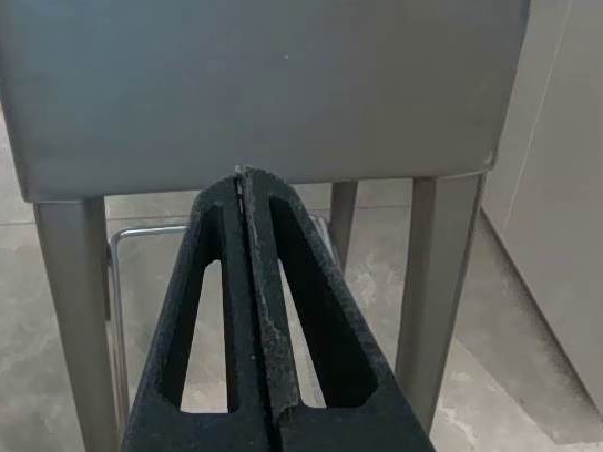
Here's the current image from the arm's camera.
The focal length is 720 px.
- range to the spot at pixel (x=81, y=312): 23.8 in
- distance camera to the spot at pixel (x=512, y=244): 45.6 in
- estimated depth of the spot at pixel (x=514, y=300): 48.1 in
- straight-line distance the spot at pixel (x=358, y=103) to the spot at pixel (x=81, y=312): 11.6 in
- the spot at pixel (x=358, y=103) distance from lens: 20.7 in
